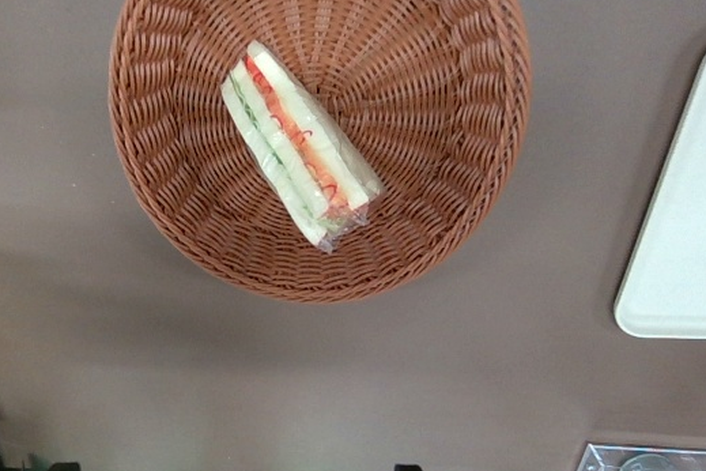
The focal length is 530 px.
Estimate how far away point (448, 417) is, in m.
0.571
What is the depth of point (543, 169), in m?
0.427
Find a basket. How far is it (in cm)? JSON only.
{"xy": [411, 56], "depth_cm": 37.9}
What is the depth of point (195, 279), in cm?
51.0
